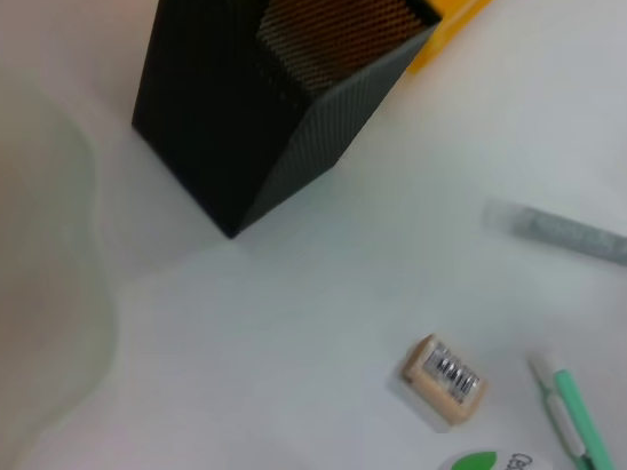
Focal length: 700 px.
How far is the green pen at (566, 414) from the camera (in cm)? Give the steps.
Physical size: about 1.6 cm
Edge pixels: (552, 421), (585, 406)
Size in pixels = sqrt((585 - 552)^2 + (421 - 406)^2) = 36 px
Distance from the camera = focal length * physical size / size in pixels = 700 * 1.6 / 36 = 31.1 cm
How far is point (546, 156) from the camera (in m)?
0.40
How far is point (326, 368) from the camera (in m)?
0.29
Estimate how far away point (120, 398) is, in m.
0.26
